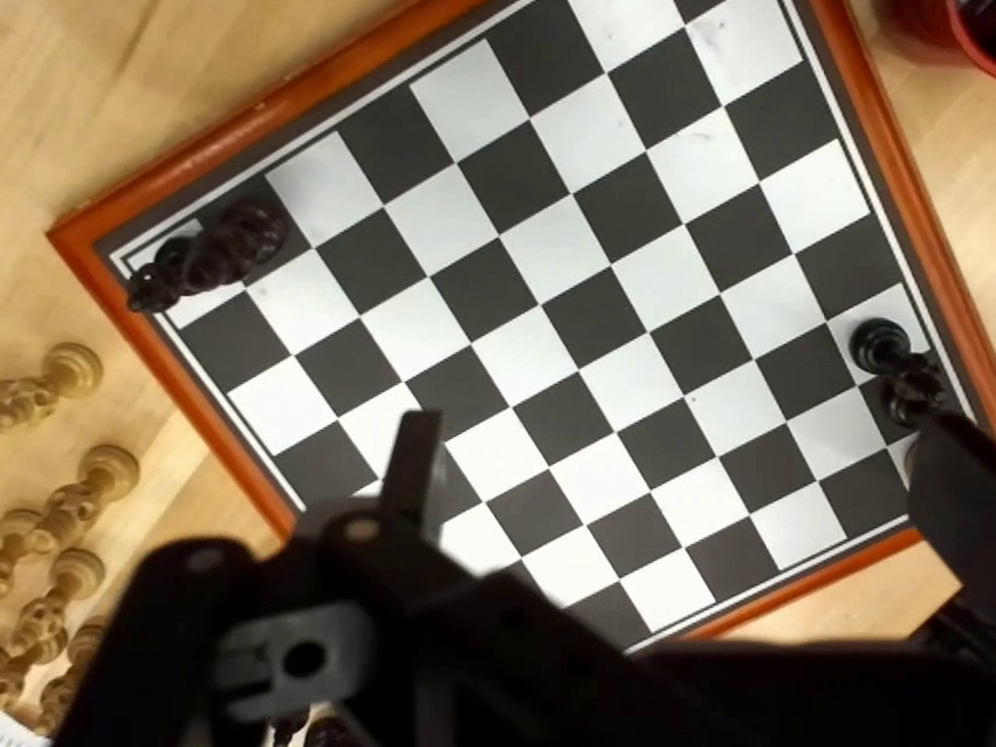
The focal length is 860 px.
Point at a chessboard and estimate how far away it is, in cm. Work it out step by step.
Location: (535, 240)
Endpoints: (265, 513), (896, 130)
Apparent size = √((896 - 265)² + (513 - 130)²) = 738 px
True size ≈ 37.0 cm
Depth = focal length × true size / apparent size = 860 × 37.0 / 738 = 43.1 cm
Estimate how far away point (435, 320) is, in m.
0.424
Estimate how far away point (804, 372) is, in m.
0.440
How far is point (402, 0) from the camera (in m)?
0.395
